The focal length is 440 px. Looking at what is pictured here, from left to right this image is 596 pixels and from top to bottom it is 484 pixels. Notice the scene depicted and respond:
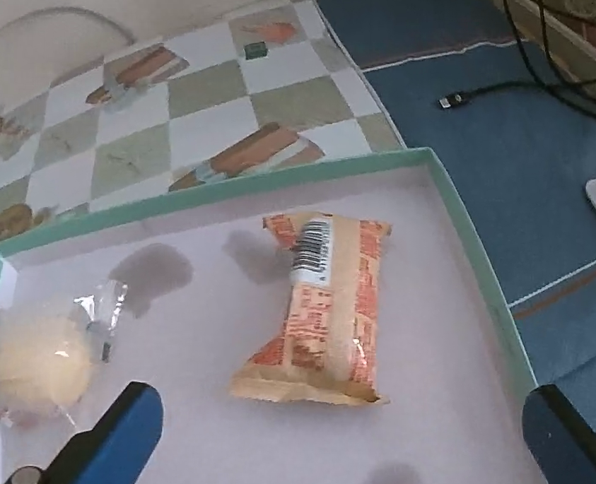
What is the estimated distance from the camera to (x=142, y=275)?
24.5cm

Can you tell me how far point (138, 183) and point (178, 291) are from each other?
0.322 feet

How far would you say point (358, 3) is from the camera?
403 mm

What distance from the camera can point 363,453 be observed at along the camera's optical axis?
0.177 meters

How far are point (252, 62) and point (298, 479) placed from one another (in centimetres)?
32.1

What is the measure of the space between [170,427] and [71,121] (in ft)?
0.962

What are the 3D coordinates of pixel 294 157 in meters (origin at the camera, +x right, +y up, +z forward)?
(-0.003, 0.055, 0.282)

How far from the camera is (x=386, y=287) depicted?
222 millimetres

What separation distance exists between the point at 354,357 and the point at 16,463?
7.96 inches

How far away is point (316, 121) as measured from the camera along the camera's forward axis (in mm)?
299

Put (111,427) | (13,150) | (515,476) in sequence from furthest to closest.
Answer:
(13,150), (515,476), (111,427)

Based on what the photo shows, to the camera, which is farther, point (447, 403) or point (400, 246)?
point (400, 246)

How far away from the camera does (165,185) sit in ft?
0.932

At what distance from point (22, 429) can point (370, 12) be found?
0.451 m

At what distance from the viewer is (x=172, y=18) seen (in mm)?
411

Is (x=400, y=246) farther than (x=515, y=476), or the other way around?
(x=400, y=246)

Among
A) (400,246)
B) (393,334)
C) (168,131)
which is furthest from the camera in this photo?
(168,131)

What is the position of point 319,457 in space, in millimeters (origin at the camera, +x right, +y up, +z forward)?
(8, -97, 179)

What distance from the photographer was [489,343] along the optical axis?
0.194 metres

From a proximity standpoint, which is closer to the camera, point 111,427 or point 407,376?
point 111,427

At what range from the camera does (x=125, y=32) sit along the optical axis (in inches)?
15.94

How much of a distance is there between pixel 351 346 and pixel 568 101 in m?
0.282

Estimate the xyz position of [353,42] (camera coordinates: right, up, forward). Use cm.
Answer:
(4.7, 18.0, 35.9)
